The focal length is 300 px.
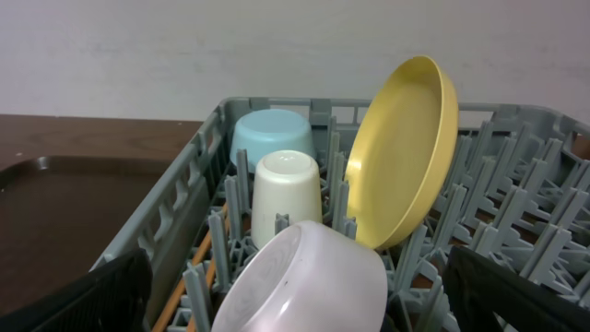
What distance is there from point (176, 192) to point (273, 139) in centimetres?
12.2

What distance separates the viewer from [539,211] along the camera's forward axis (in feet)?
1.17

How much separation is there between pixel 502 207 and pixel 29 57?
835 millimetres

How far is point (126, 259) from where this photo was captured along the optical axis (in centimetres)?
8.4

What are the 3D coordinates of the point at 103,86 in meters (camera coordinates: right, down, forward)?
(-0.389, -0.161, 0.612)

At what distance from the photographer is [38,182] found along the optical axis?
1.416 ft

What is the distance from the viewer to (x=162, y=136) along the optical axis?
0.57 metres

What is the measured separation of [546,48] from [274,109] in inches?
19.41

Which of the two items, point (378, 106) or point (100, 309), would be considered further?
point (378, 106)

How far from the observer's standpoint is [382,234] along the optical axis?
0.28 metres

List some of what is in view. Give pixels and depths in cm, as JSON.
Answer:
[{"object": "grey rack", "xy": [525, 221], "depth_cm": 34.7}, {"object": "large dark brown serving tray", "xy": [64, 203], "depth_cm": 39.1}, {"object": "blue bowl", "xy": [272, 134], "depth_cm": 35.8}]

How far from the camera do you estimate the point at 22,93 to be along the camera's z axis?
63.4 cm

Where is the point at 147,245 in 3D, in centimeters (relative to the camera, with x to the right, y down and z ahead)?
(-11.2, 6.3, 22.9)

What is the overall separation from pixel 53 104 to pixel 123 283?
0.75 m

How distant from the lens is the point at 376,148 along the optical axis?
0.35 m

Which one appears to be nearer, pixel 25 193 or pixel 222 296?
pixel 222 296

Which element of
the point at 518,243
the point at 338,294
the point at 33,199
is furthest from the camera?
the point at 33,199

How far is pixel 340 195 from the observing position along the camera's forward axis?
0.917 feet
